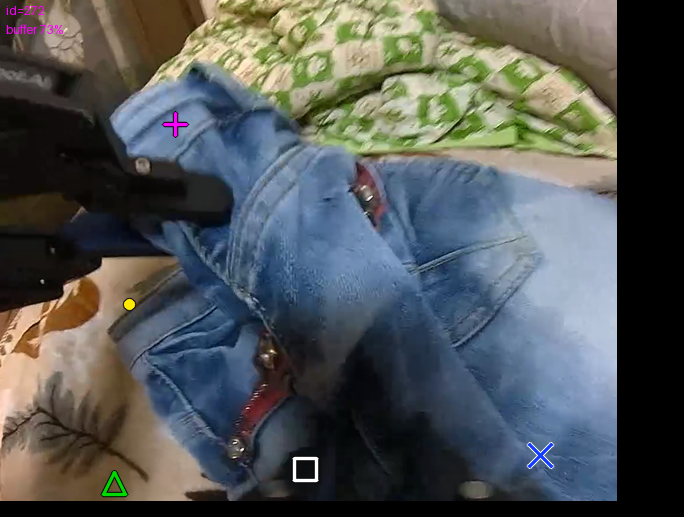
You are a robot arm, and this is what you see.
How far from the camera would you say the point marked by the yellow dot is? The point marked by the yellow dot sits about 266mm away.
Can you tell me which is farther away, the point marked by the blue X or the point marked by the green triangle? the point marked by the green triangle
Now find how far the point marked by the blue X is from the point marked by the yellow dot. approx 288mm
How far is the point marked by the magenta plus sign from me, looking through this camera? Its depth is about 135mm.
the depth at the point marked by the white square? Close to 81mm.
